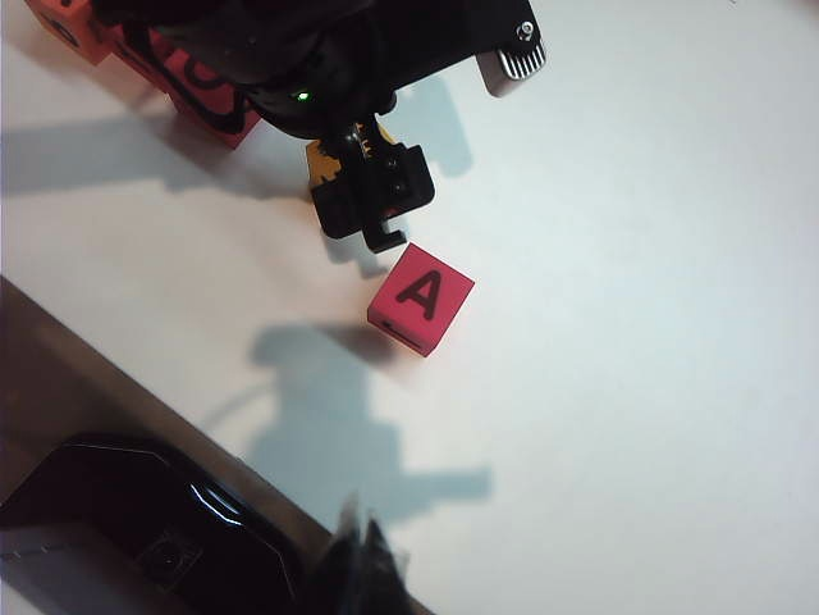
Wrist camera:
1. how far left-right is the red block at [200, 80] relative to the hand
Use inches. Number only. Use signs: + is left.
+5.6
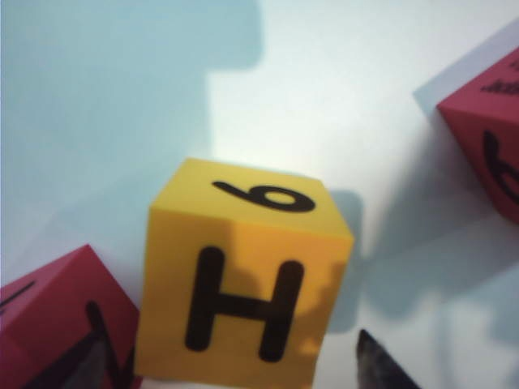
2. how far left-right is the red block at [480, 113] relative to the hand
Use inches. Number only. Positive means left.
-2.7
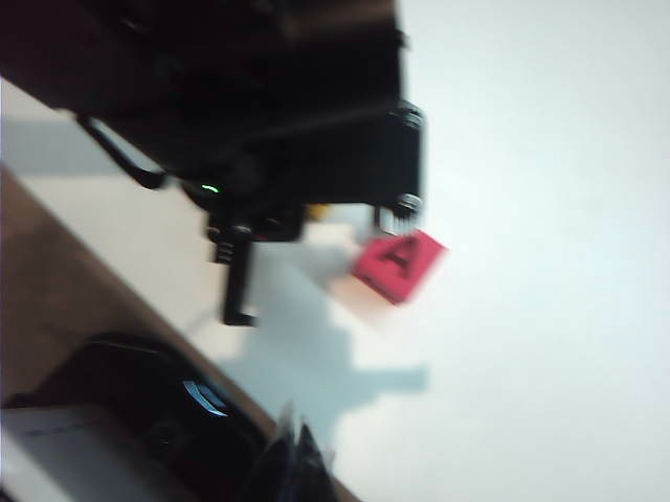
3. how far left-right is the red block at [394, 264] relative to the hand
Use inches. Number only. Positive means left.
-1.7
